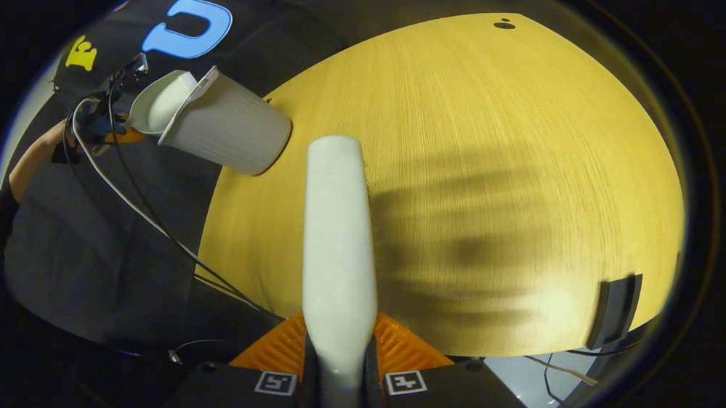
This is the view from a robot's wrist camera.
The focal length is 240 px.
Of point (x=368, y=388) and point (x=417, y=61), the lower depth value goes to point (x=368, y=388).
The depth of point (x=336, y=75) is 50.2 centimeters.
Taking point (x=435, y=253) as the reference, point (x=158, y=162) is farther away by 34.6 centimeters.
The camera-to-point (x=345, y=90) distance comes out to 44.7 centimeters.
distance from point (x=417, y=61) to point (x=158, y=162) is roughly 88.0 centimeters
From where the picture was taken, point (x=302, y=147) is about 44.2 centimeters away.
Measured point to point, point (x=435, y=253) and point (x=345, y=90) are 41.3 centimeters apart.
